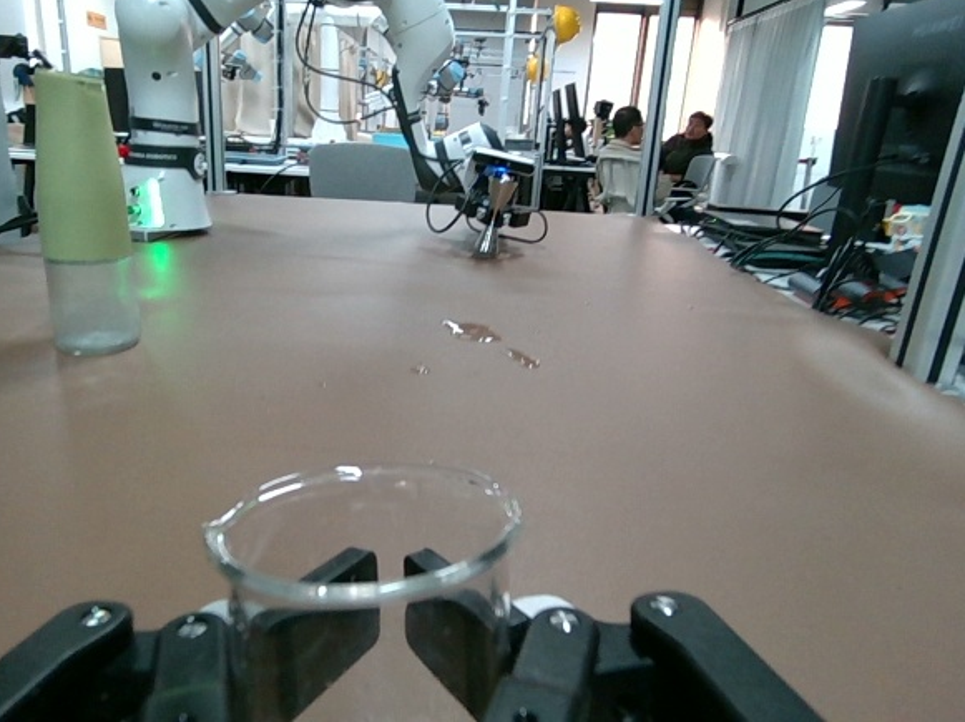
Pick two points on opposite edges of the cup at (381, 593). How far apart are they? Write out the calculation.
True size ~ 4.7 cm
Endpoints: (231, 593), (507, 593)
Size in the image = 507 - 231 = 276 px
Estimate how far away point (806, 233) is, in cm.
132.0
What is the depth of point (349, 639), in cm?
10.3
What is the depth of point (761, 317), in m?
0.80
